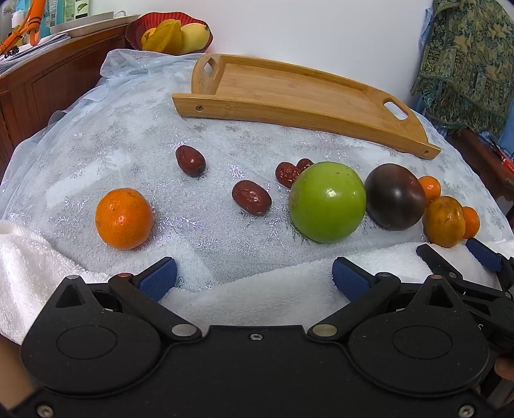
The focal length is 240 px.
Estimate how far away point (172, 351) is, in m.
0.051
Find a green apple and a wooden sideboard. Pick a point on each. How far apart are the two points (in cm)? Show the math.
Green apple: pixel (327, 196), depth ~ 15.1 cm
Wooden sideboard: pixel (77, 74), depth ~ 30.1 cm
Offset in the image plane ~ 43.8 cm
Depth offset = 30.1 - 15.1 = 15.0 cm
Total distance = sqrt(offset in the image plane**2 + depth offset**2) = sqrt(43.8**2 + 15.0**2) = 46.3 cm
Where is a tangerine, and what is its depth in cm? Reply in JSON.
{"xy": [124, 216], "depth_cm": 13.2}
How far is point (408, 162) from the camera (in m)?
0.274
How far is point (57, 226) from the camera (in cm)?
14.5
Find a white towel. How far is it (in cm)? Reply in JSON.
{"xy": [298, 295], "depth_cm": 13.3}
